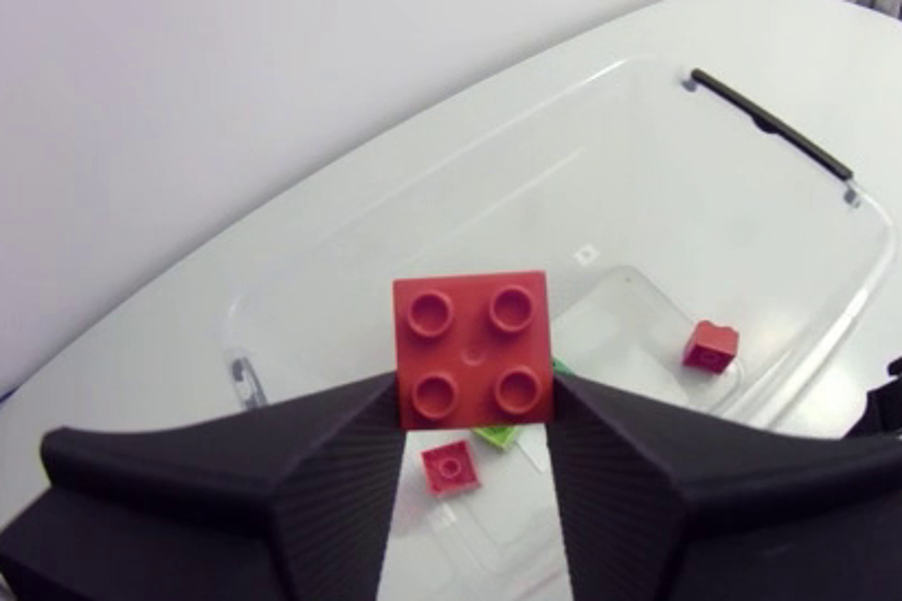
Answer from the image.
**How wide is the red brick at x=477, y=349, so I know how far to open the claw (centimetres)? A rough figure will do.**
roughly 3 centimetres

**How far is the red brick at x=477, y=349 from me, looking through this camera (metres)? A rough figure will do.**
0.10 metres, roughly.

